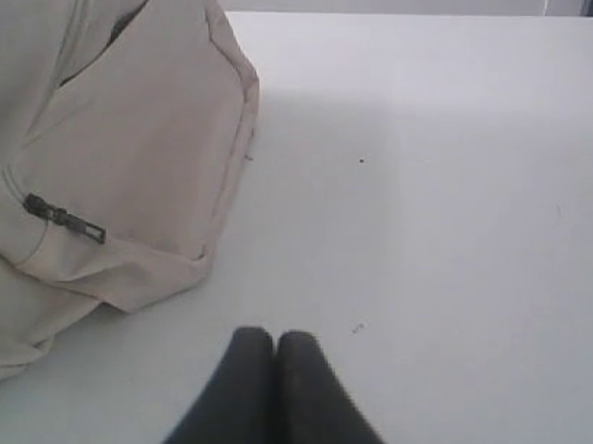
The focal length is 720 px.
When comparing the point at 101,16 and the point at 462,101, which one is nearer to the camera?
the point at 101,16

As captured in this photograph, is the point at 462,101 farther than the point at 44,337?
Yes

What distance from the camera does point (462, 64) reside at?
24.44 inches

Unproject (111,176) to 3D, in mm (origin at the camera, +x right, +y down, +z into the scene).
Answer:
(-98, -24, 378)

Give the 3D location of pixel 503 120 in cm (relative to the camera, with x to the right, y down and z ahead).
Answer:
(15.5, -7.7, 54.2)

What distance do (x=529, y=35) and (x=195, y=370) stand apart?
18.63 inches

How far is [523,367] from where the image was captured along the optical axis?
0.350 metres

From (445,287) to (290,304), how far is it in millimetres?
85

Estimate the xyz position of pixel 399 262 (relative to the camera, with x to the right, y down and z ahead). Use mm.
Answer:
(59, 23, 414)

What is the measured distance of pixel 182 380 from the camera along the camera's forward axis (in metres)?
0.350

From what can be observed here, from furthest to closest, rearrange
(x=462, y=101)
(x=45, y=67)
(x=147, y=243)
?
(x=462, y=101), (x=147, y=243), (x=45, y=67)

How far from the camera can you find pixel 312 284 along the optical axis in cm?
40.2

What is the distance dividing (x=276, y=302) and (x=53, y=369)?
11.9 cm

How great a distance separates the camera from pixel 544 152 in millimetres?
503

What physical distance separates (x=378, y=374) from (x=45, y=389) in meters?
0.160

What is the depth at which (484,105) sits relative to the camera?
1.837 ft

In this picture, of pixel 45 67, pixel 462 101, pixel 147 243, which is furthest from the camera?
pixel 462 101

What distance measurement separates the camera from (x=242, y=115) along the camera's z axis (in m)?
0.520

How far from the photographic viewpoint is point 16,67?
0.263 meters

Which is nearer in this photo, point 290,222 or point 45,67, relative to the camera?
point 45,67

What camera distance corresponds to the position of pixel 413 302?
38.8cm

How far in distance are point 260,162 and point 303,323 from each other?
0.540ft

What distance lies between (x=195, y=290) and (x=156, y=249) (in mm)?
35
